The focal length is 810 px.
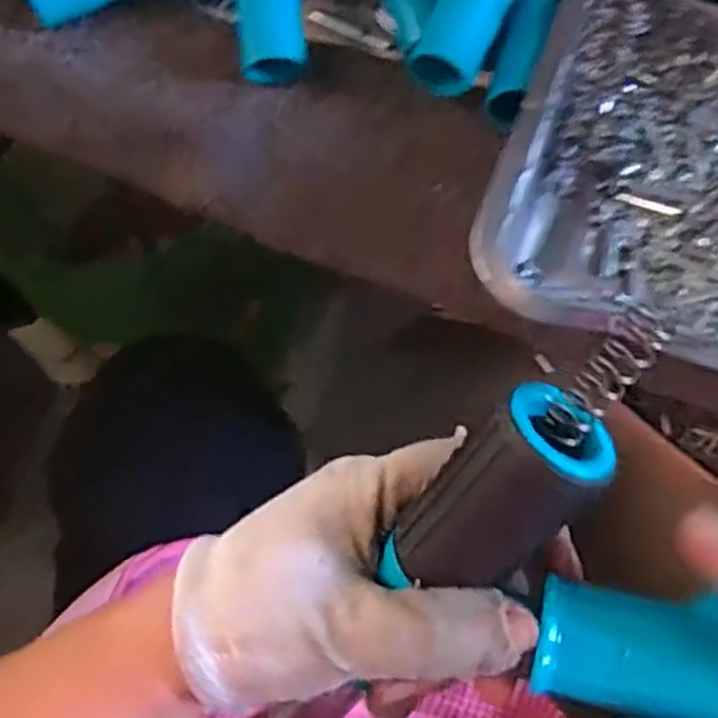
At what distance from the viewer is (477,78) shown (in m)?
0.381

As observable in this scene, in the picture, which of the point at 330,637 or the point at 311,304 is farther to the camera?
the point at 311,304

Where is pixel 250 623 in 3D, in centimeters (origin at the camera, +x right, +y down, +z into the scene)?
(-3.2, 7.6, 22.8)

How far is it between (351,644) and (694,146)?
279 millimetres

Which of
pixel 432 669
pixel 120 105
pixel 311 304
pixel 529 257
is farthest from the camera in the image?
pixel 311 304

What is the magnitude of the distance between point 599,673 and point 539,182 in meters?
0.222

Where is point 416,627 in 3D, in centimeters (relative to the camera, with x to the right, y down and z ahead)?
(1.5, 7.1, 21.1)

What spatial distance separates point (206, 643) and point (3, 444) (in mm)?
873

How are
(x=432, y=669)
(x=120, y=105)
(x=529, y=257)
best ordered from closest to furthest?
1. (x=432, y=669)
2. (x=529, y=257)
3. (x=120, y=105)

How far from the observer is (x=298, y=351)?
99.8 cm

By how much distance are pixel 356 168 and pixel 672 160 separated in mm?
146

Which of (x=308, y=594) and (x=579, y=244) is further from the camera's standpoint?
(x=579, y=244)

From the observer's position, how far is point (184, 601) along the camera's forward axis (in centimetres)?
23.5

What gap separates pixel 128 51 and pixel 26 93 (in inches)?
2.33

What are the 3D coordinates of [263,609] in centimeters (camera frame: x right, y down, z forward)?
(-2.8, 7.2, 22.8)

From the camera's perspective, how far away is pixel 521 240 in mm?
358

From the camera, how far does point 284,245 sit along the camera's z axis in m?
0.412

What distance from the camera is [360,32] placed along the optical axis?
0.442m

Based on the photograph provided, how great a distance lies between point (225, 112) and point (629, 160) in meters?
0.193

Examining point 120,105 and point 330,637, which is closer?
point 330,637

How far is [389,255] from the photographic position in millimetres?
415

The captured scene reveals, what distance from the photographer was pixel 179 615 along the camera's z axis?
0.234 meters

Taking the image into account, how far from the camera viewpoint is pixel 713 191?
36.1 centimetres
